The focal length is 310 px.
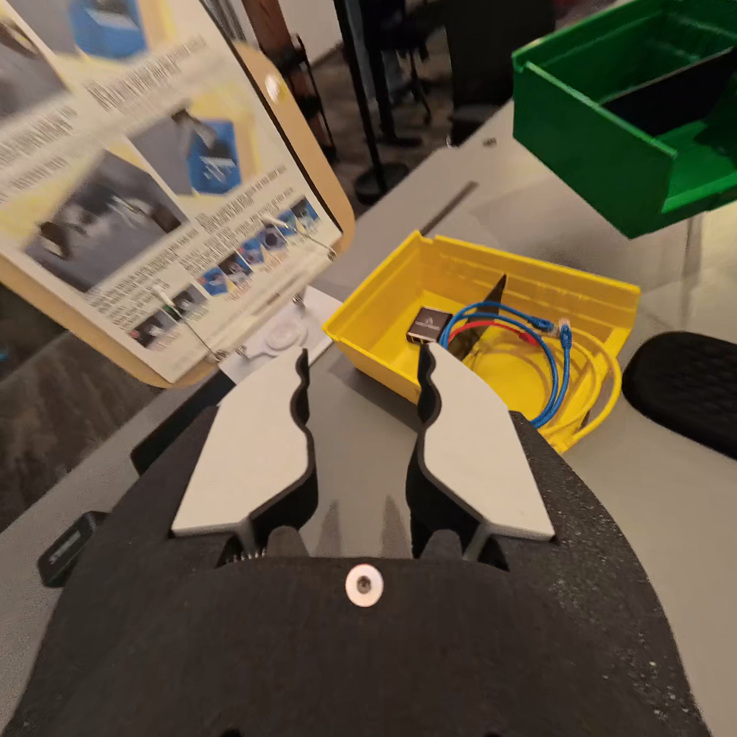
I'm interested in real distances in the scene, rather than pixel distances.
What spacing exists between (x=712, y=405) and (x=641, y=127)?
340 millimetres

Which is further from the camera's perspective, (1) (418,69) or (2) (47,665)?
(1) (418,69)

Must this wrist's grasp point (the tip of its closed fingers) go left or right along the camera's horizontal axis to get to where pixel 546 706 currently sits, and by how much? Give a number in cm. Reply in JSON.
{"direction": "right", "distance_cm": 2.3}

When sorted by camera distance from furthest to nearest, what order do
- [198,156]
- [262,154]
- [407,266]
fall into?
1. [407,266]
2. [262,154]
3. [198,156]

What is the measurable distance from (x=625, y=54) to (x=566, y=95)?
0.213 meters

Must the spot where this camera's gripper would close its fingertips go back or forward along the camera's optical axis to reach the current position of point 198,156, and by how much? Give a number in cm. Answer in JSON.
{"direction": "forward", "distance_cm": 17.3}

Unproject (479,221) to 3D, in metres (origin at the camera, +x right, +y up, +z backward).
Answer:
(0.211, 0.280, -0.590)

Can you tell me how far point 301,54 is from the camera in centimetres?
192.4

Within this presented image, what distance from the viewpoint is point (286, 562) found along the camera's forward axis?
5.2 cm

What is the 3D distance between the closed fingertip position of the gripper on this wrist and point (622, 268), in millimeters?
503

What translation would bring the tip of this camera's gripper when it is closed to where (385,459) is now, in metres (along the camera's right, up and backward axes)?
(0.023, -0.123, -0.246)

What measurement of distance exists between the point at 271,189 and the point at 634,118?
438 mm

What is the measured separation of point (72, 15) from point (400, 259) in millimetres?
376

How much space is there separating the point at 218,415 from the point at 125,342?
31.4 centimetres

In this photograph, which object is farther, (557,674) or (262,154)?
(262,154)

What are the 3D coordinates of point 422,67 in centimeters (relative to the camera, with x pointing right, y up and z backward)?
(54.8, 303.8, -312.0)

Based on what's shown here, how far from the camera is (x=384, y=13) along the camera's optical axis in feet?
7.084

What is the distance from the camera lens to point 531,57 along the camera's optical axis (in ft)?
1.309

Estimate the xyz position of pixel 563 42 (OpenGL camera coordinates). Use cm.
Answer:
(25.2, 42.1, -39.9)

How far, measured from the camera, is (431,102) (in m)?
2.625

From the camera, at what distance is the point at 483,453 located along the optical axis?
78 mm

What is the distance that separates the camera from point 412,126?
2474 mm

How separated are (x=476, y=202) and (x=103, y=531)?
2.379ft

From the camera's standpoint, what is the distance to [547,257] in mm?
501

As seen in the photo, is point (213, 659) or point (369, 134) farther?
point (369, 134)

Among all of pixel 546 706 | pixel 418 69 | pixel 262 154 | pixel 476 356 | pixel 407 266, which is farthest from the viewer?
pixel 418 69

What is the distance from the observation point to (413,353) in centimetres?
46.4
